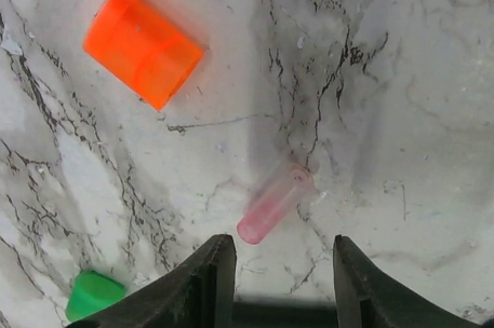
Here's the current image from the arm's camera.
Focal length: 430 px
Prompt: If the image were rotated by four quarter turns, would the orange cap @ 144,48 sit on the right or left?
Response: left

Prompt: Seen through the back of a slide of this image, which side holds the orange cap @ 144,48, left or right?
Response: right

